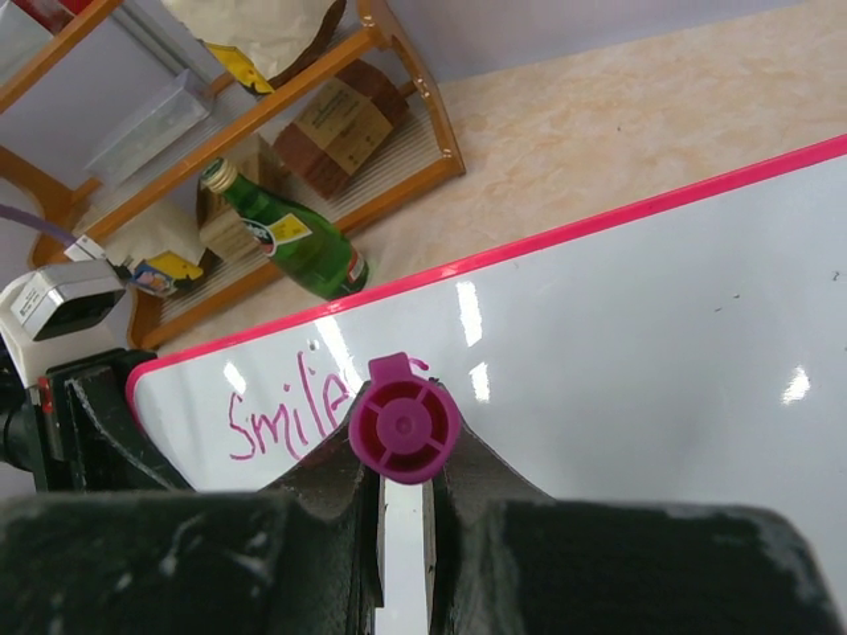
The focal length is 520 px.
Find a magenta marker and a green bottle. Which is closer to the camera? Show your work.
Magenta marker: pixel (404, 422), depth ≈ 7.9 cm
Green bottle: pixel (298, 238), depth ≈ 47.3 cm
Depths: 7.9 < 47.3
Closer: magenta marker
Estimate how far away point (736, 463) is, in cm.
17.6
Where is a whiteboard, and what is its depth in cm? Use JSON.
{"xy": [639, 353], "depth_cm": 18.4}
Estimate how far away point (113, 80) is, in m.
0.74
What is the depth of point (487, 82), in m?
0.60
